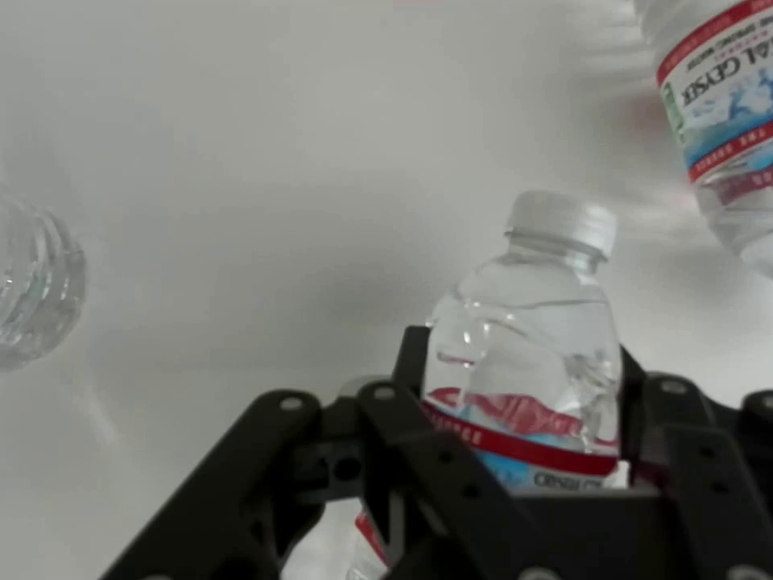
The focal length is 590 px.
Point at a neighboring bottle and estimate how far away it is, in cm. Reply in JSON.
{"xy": [523, 365], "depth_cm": 13.6}
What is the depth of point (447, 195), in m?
0.223
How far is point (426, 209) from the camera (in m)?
0.222
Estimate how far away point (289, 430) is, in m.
0.110
